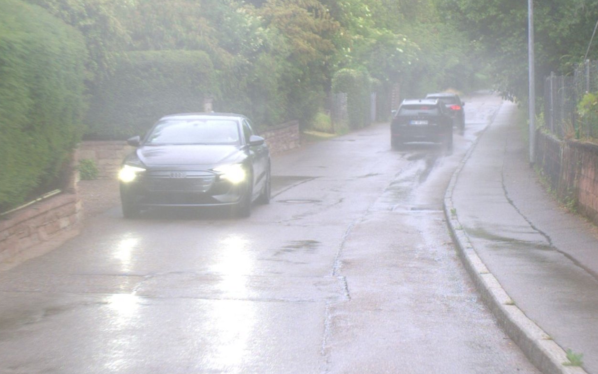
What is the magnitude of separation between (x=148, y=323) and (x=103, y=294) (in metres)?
2.11

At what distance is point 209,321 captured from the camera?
1267cm

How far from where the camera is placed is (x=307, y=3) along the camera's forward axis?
143 ft

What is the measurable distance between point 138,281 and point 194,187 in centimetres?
811

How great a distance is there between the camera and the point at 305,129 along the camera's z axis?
45607mm

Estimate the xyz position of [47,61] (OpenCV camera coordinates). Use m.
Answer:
(-2.58, -1.28, 16.63)

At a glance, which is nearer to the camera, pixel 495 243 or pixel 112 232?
pixel 495 243

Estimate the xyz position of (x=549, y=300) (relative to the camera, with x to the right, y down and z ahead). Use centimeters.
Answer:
(197, 89, 1290)

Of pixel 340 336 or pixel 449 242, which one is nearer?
pixel 340 336

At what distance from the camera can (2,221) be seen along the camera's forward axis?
54.7 ft

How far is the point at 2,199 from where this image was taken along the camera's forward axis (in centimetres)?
1544

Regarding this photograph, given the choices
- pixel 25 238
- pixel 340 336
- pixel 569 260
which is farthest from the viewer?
pixel 25 238

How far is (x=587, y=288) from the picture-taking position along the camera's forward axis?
1402cm

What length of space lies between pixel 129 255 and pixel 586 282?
5744 millimetres

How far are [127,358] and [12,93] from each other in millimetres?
5381

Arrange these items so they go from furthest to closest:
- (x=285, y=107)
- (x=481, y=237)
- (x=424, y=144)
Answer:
1. (x=424, y=144)
2. (x=285, y=107)
3. (x=481, y=237)

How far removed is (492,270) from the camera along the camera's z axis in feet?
50.5

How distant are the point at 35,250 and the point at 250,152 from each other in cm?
623

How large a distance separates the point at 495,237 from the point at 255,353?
8291 mm

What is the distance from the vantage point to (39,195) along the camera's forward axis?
1724 centimetres

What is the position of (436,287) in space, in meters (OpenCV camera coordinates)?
(1.29, 0.93, 15.32)

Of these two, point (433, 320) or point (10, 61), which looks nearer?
point (433, 320)

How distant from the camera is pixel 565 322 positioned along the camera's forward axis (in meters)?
11.6
